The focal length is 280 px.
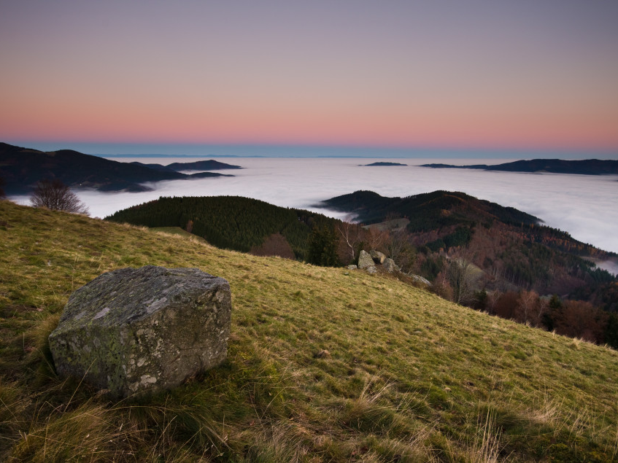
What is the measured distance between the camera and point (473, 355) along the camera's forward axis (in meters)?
9.39

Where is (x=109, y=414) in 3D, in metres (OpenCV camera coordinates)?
(-2.42, 2.23, 3.39)

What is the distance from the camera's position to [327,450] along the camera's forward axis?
3581 mm

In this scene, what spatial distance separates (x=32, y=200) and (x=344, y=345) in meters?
80.8

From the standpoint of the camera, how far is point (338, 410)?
4809 millimetres

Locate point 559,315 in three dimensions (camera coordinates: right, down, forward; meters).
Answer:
(53.96, 18.22, 61.13)

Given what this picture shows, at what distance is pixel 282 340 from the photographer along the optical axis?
25.6ft

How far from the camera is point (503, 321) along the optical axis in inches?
633

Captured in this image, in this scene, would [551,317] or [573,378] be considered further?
[551,317]

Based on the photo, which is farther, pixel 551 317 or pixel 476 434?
pixel 551 317

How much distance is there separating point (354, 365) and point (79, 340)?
5840 millimetres

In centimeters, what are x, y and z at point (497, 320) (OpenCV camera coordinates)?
(1071, 512, 1615)

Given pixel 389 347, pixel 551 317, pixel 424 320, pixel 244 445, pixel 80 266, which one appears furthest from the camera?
pixel 551 317

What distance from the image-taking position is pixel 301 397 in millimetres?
4983

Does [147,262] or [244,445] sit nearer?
[244,445]

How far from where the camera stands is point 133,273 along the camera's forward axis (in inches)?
220

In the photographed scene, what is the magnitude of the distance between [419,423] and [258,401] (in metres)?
2.80

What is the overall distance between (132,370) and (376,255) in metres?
46.0

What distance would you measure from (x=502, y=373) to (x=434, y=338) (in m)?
2.34

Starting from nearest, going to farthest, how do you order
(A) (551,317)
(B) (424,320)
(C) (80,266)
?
(C) (80,266), (B) (424,320), (A) (551,317)

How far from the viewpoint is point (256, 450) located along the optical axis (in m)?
3.25

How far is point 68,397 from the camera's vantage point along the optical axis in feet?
12.1

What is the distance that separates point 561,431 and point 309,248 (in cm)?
5486
